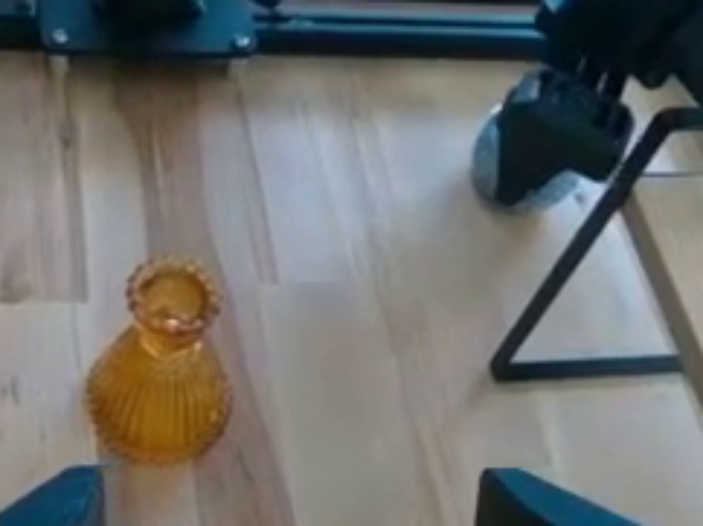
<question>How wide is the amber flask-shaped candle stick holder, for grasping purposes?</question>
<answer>The amber flask-shaped candle stick holder: about 2.2in.</answer>
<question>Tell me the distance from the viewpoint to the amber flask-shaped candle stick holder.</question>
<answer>Somewhere near 16.5in.</answer>
